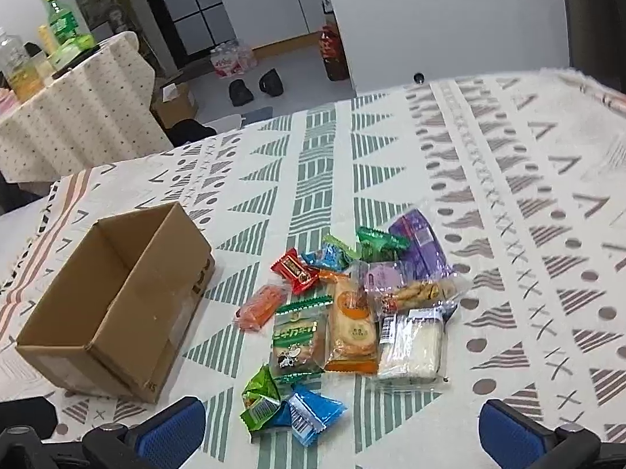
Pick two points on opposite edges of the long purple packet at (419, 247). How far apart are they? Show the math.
Actual size ≈ 4.0 cm
Opposite edges: (400, 257), (437, 239)
Size in the image = √((437 − 400)² + (257 − 239)²) = 41 px
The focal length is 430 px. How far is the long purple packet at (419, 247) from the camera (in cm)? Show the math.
Depth = focal length × actual size ÷ size in the image = 430 × 4.0 ÷ 41 = 42.0 cm
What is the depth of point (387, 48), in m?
1.464
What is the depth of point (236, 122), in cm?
190.6
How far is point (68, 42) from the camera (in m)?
0.826
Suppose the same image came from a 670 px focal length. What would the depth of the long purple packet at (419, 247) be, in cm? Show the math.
Depth = focal length × actual size ÷ size in the image = 670 × 4.0 ÷ 41 = 65.4 cm
